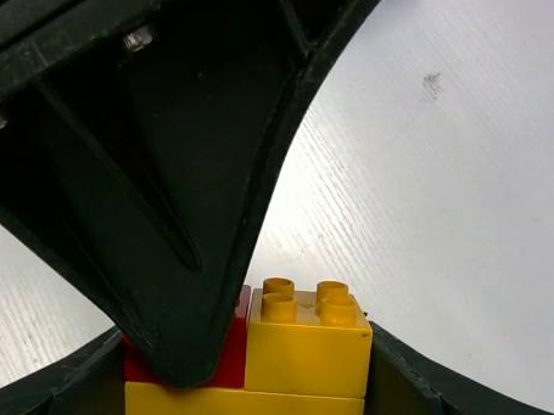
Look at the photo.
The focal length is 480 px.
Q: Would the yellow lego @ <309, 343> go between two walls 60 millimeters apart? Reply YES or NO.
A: YES
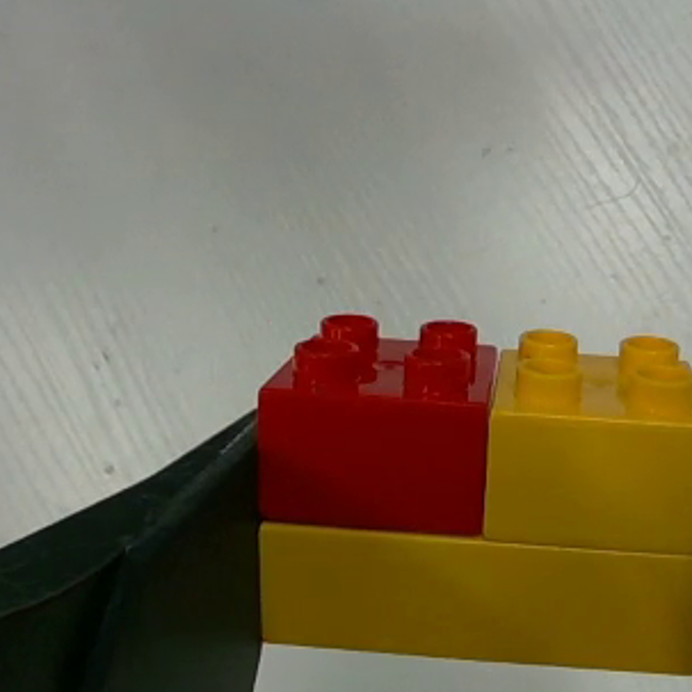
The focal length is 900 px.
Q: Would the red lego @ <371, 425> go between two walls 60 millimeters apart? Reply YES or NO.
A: YES
